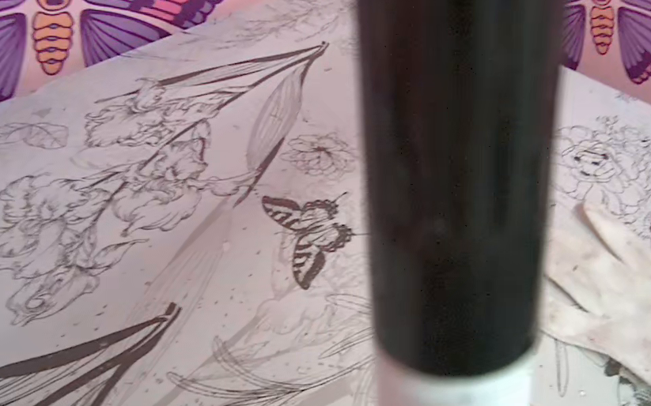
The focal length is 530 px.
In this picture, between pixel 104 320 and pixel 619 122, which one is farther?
pixel 619 122

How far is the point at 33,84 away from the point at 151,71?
9.9 centimetres

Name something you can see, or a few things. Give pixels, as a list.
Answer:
- black cap (452, 92)

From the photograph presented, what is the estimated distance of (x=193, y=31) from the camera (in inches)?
24.25

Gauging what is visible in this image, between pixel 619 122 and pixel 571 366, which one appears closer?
pixel 571 366

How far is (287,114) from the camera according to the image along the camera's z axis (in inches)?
20.12

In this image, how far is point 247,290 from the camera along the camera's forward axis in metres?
0.377

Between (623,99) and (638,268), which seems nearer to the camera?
(638,268)

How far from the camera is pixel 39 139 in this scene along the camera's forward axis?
0.491 m

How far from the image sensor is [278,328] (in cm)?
35.5

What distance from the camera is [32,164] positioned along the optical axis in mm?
471

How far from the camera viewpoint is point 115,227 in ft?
1.383

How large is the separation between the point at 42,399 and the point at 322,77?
1.121ft

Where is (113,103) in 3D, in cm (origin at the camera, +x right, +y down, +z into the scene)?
(-17.9, -8.3, 52.5)

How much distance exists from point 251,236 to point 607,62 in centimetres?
45.3

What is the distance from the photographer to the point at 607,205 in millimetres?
413

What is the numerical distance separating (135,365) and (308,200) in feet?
0.514

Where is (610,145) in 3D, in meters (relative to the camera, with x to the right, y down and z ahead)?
(0.274, -0.051, 0.467)
